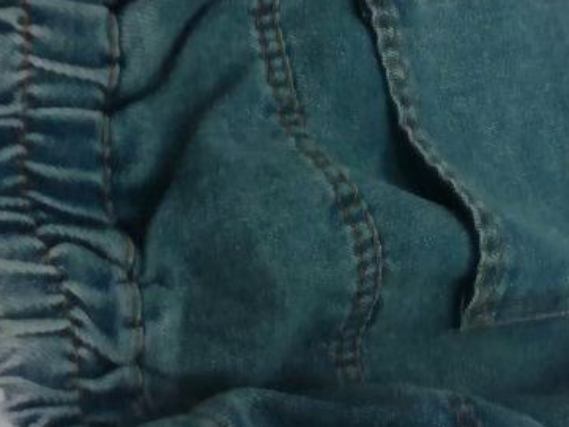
Of the waist @ [27, 224] and the spot at pixel [382, 25], nearest the camera position is the waist @ [27, 224].
Looking at the spot at pixel [226, 22] and the spot at pixel [514, 66], the camera sits closer to the spot at pixel [226, 22].
The photo places the spot at pixel [383, 167] at a depth of 0.259 m.
The camera sees the spot at pixel [536, 40] at a depth of 0.313 m.
The spot at pixel [185, 219] sits 0.210 m from the camera.
